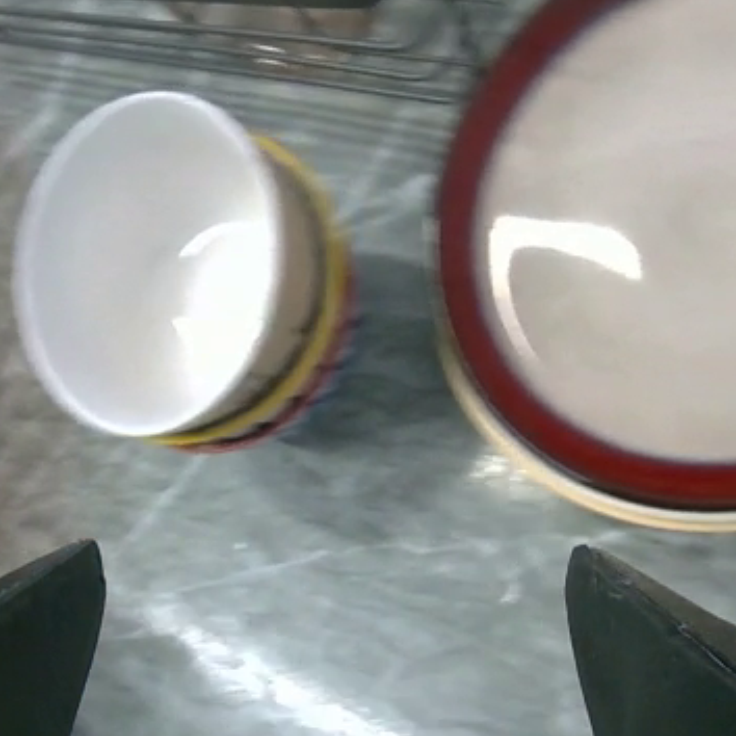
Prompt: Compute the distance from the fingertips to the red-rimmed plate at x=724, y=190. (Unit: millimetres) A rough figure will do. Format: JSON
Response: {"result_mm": 212}

